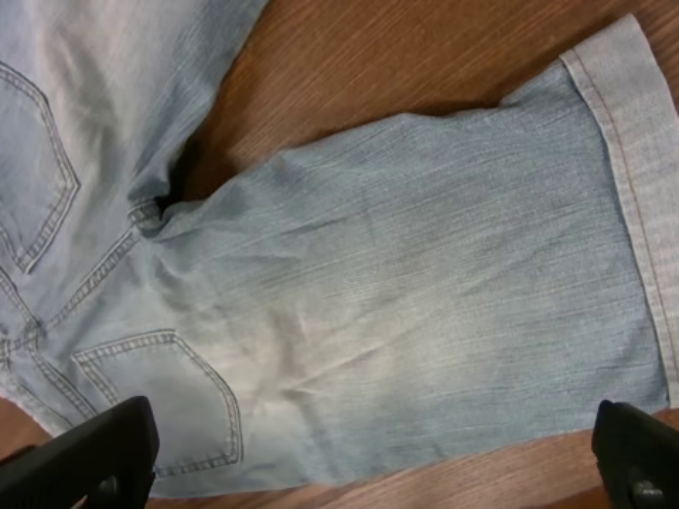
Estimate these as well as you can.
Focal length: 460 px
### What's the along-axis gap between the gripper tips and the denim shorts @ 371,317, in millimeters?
178

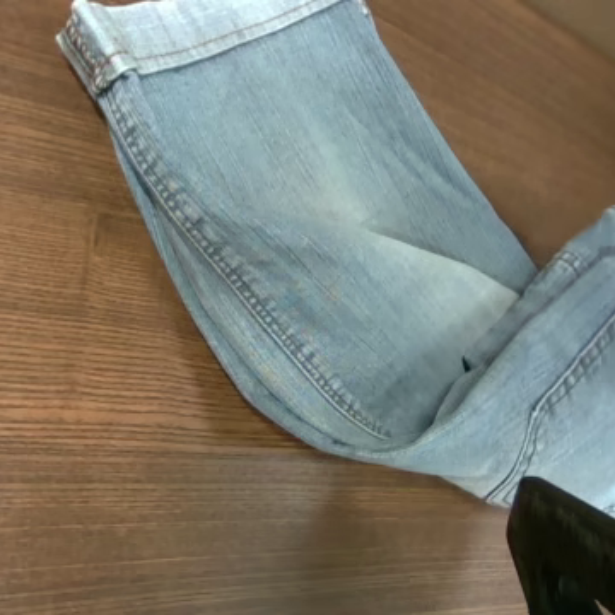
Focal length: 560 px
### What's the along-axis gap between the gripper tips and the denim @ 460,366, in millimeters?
212

